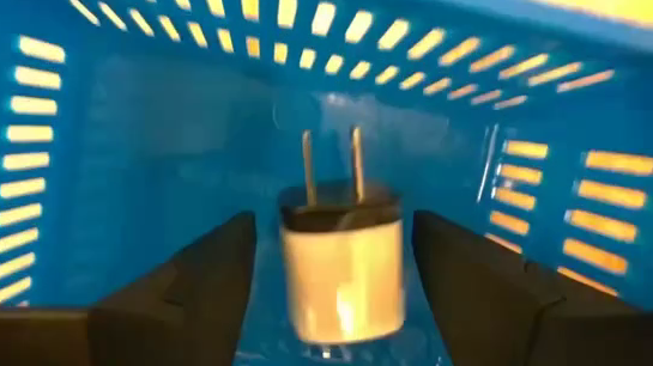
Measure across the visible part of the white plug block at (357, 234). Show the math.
Physical size ~ 2.9 cm
Edges: (281, 240), (402, 232)
Apparent size = sqrt((402 - 281)**2 + (240 - 232)**2) = 121 px
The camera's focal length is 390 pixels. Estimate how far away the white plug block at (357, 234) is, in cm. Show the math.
Depth = focal length * physical size / apparent size = 390 * 2.9 / 121 = 9.3 cm
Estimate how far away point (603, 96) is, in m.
0.08
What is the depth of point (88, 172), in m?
0.11
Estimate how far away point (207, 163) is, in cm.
10.9
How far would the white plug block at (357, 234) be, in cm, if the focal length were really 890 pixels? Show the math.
Depth = focal length * physical size / apparent size = 890 * 2.9 / 121 = 21.3 cm
